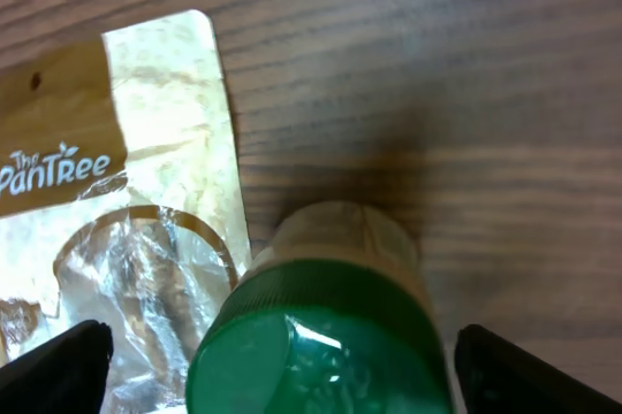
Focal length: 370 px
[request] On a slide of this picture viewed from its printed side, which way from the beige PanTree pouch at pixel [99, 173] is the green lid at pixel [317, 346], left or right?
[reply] right
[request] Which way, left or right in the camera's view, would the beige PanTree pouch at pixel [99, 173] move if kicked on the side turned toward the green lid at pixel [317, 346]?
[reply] left
